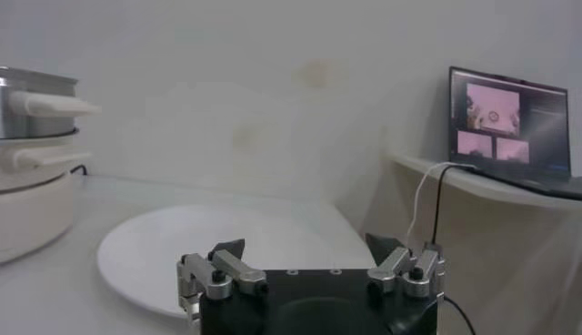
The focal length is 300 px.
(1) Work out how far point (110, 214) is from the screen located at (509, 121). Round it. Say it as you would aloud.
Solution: thirty-eight inches
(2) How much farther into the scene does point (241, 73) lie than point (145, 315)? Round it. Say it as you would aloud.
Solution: sixteen inches
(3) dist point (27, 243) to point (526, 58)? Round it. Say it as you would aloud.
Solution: forty-six inches
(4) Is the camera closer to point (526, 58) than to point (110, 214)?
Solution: no
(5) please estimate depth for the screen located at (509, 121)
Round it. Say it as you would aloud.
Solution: thirty-one inches
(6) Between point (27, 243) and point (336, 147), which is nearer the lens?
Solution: point (27, 243)
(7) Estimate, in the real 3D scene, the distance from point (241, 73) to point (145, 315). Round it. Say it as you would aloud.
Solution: twenty-two inches
